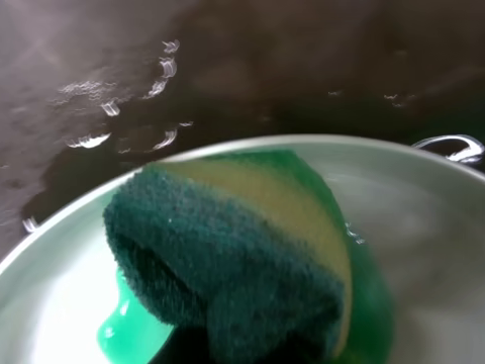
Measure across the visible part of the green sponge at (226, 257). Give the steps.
True size ≈ 7.0 cm
Endpoints: (115, 257), (370, 257)
Apparent size = 370 - 115 = 255 px
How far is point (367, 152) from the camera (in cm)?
8.1
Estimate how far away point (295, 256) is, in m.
0.067
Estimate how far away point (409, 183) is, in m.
0.084
